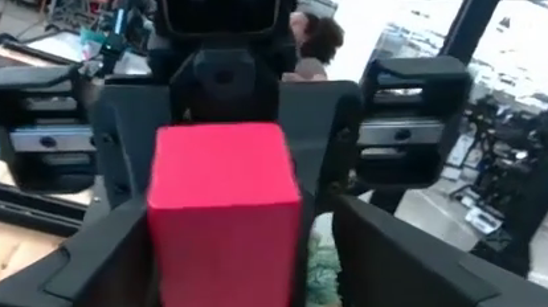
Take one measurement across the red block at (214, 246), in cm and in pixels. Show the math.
Actual span ~ 3.1 cm
Edges: (156, 249), (294, 244)
Span in the image = sqrt((294 - 156)**2 + (249 - 244)**2) = 138 px
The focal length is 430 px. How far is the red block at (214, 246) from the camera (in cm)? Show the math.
Distance from the camera = focal length * actual span / span in the image = 430 * 3.1 / 138 = 9.7 cm
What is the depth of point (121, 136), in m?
0.170
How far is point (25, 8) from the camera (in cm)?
520.3
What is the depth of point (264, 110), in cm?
17.9
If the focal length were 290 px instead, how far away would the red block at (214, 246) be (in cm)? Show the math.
Distance from the camera = focal length * actual span / span in the image = 290 * 3.1 / 138 = 6.5 cm
